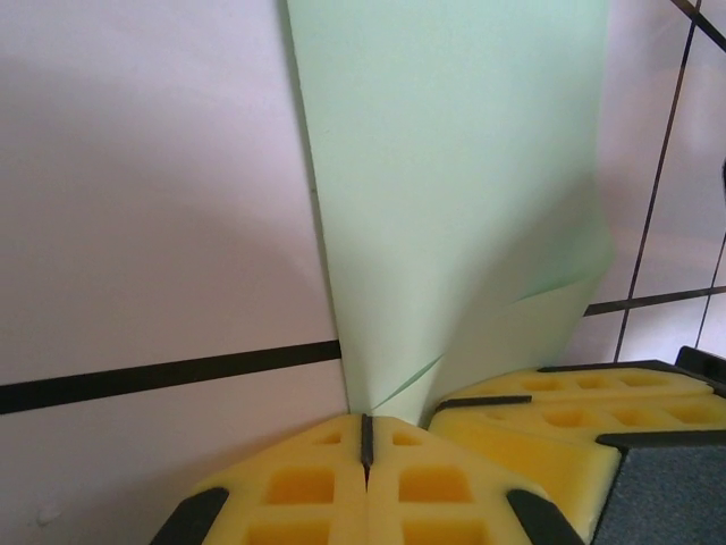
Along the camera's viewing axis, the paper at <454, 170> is 0.096 meters out.
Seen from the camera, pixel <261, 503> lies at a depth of 0.062 meters.
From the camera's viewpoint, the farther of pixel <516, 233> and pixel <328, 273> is pixel <516, 233>.
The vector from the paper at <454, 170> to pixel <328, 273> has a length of 0.037 meters.
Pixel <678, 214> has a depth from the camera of 0.179 meters.
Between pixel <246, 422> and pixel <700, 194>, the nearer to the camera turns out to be pixel <246, 422>.
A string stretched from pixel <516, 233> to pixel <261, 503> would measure 0.086 meters.
